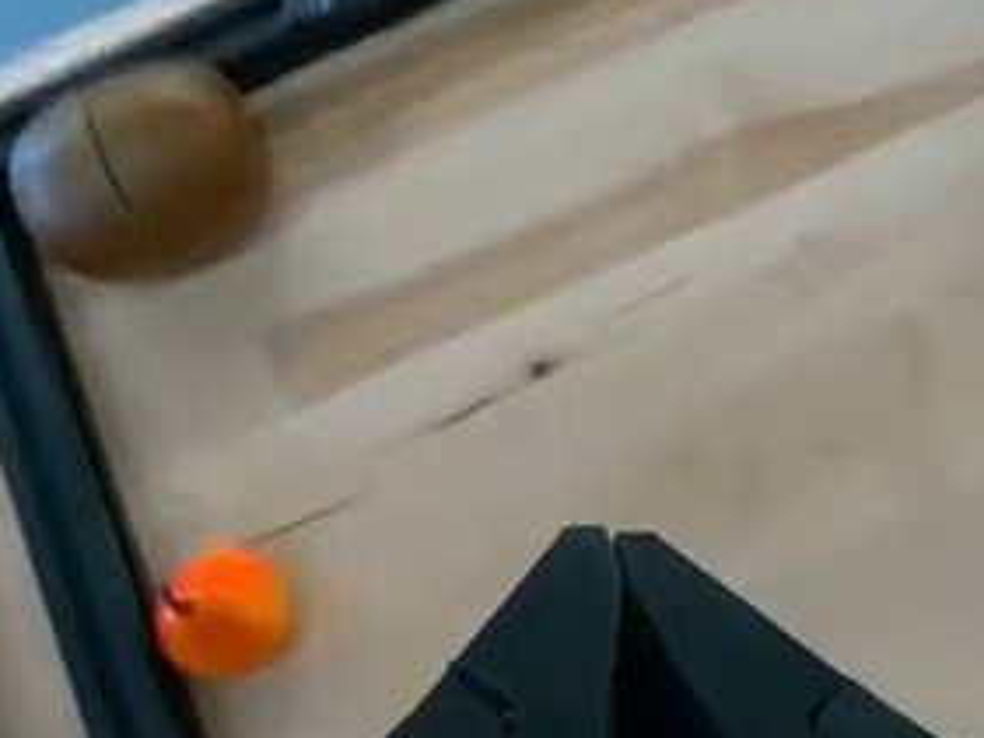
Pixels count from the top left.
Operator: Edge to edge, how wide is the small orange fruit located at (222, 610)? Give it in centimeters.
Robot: Around 3.1 cm.
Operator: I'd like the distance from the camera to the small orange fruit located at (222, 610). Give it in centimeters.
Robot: Around 26.6 cm.
